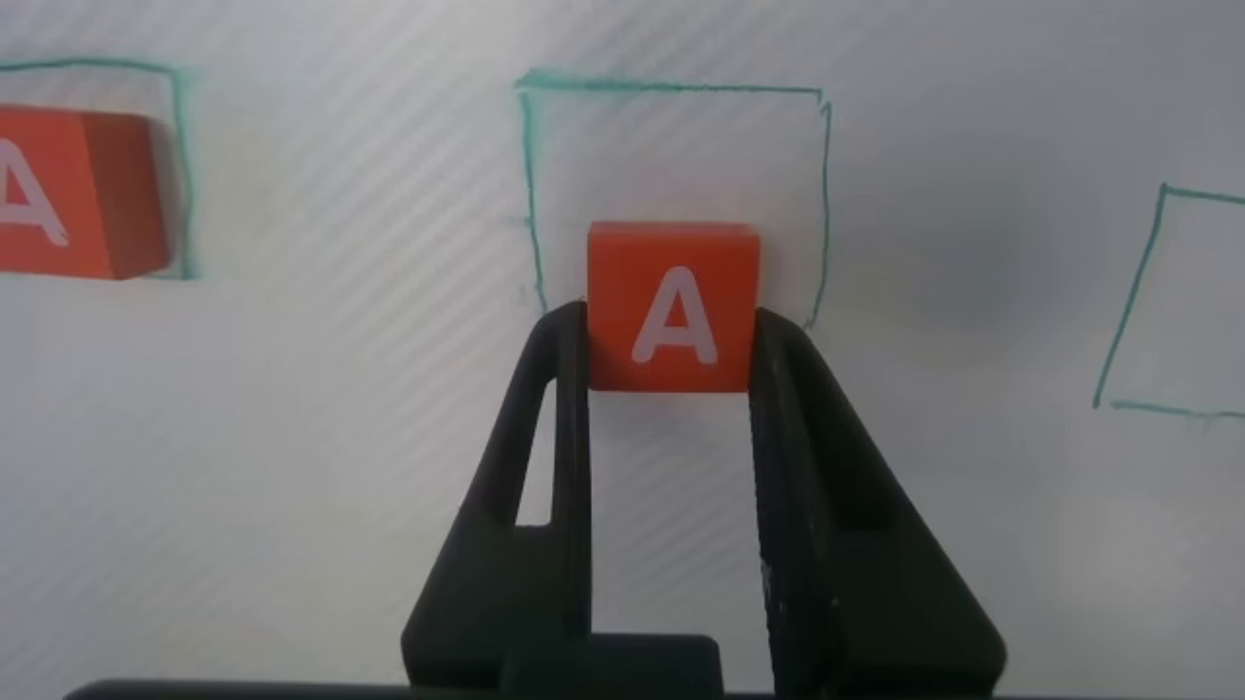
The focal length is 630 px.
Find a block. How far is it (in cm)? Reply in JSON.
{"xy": [674, 306], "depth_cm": 11.2}
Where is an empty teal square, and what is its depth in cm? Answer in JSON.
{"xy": [1168, 290], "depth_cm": 12.6}
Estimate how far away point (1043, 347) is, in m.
0.130
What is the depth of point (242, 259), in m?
0.129
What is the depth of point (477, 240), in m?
0.126
